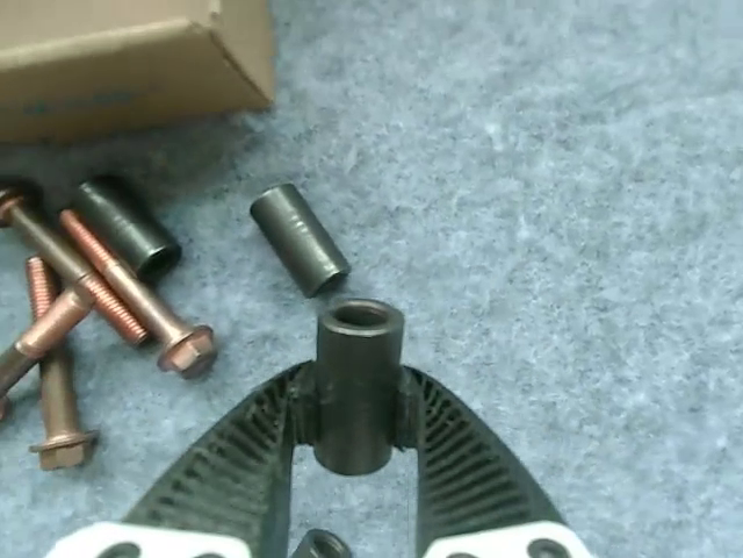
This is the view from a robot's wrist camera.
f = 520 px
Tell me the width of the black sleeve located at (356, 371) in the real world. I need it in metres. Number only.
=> 0.017
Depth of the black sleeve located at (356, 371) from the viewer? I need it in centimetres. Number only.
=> 10.6
